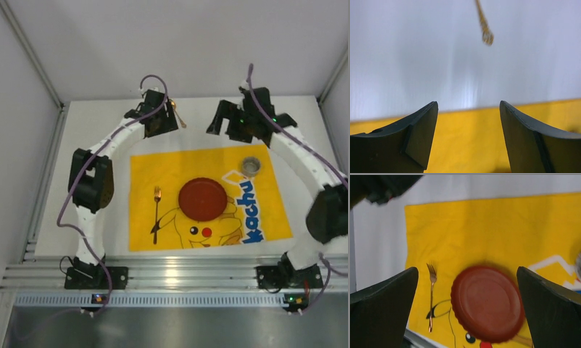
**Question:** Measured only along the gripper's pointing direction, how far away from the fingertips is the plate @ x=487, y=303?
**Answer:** 6.4 centimeters

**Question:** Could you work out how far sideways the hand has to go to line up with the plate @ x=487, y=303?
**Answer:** right by 4.1 centimeters

